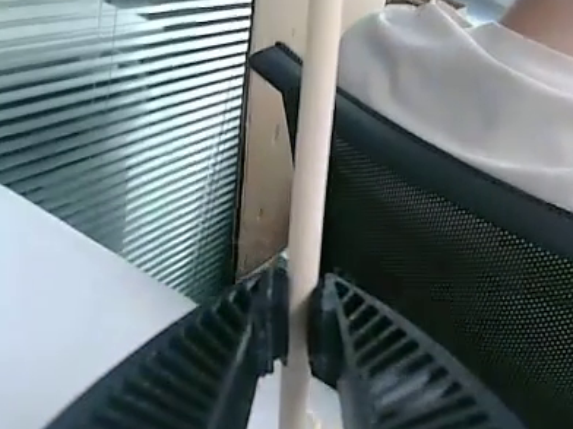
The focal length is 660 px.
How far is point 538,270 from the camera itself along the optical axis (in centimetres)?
42.0

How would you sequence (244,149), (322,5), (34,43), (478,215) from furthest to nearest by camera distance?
(244,149)
(34,43)
(478,215)
(322,5)

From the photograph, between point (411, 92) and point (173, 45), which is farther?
point (173, 45)

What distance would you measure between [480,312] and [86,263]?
0.293 m

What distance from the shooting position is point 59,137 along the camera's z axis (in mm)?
945

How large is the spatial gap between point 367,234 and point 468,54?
15.9 centimetres

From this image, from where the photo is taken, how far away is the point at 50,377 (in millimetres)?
412

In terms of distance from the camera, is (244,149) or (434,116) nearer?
(434,116)

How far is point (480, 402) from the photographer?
0.301ft

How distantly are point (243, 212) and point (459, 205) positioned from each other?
0.788m

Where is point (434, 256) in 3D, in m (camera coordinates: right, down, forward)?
(0.108, 0.030, 0.477)

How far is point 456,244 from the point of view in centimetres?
45.2

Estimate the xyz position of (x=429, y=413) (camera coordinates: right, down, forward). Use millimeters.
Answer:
(20, 27, 91)

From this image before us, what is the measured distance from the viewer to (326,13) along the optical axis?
0.121 m

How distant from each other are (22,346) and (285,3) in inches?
29.57

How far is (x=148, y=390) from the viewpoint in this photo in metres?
0.096

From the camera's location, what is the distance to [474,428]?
0.288 feet

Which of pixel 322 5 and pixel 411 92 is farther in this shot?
pixel 411 92

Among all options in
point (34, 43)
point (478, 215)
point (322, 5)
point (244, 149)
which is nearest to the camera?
point (322, 5)

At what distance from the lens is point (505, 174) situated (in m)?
0.421

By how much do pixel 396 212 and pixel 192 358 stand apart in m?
0.384

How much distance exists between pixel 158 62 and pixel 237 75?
176 mm

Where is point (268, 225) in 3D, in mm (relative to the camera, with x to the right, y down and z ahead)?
(-34, 21, 1254)
